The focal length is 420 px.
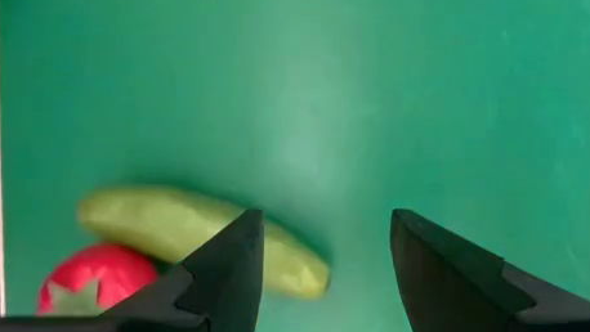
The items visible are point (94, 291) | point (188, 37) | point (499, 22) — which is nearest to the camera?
point (94, 291)

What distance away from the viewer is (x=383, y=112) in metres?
0.269

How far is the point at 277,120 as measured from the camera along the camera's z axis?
280 mm

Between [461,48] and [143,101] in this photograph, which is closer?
[461,48]

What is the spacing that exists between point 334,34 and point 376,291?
0.556 feet

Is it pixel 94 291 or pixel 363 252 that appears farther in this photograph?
pixel 363 252

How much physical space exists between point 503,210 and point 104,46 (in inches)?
11.55

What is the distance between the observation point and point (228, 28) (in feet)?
0.945

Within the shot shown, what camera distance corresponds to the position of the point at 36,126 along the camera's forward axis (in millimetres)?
310

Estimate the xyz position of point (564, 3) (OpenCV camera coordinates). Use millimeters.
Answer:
(167, -101, 253)

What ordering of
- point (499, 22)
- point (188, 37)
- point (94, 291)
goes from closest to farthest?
point (94, 291) → point (499, 22) → point (188, 37)

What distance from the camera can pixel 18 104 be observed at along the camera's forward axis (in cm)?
31.4

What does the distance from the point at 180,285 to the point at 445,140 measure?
8.98 inches

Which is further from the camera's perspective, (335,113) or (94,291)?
(335,113)

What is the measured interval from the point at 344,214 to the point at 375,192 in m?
0.024

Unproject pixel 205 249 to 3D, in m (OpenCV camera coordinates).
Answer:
(-0.017, 0.016, 0.082)

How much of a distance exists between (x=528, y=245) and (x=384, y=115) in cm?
11.8

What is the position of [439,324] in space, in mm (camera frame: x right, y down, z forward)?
(30, 33, 87)

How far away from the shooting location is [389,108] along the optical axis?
0.882ft

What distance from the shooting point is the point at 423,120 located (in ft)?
0.869

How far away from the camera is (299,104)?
27.8cm

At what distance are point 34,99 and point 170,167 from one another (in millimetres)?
121

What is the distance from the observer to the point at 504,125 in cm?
25.7
